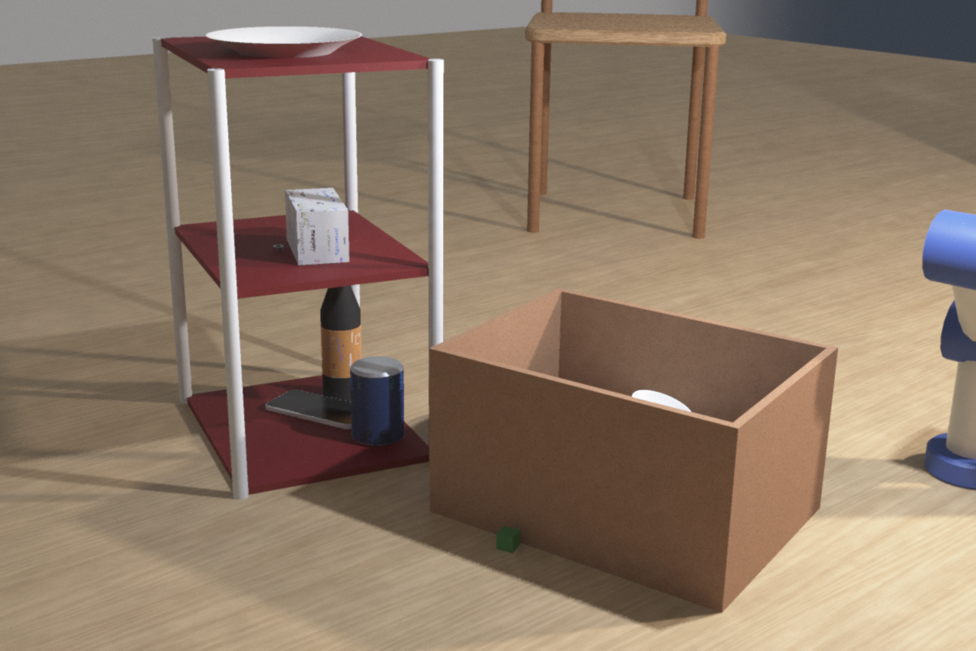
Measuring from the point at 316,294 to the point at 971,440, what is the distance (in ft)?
4.095

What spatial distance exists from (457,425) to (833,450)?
58.6 centimetres

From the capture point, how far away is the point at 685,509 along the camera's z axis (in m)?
1.341

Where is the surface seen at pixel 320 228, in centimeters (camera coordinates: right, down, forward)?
(-21.7, -12.6, 160.1)

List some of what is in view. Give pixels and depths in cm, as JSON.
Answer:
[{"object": "plate", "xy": [284, 37], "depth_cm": 163.7}, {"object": "can", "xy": [377, 401], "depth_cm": 168.9}]

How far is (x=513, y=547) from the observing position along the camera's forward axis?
4.808 ft

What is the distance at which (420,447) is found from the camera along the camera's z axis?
5.627ft

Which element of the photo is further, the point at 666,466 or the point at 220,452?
the point at 220,452

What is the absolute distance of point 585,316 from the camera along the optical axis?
169.7 centimetres

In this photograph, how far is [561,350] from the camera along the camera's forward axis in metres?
1.736

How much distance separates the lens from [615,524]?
4.595ft

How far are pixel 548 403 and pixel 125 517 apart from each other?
1.825ft

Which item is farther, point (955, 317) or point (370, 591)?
point (955, 317)

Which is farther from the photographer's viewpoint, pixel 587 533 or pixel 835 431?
pixel 835 431

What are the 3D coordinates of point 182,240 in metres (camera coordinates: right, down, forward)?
(-0.430, -0.120, 1.741)

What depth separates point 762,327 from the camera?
2245 millimetres

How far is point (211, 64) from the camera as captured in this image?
145.6cm

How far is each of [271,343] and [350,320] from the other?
1.161 feet
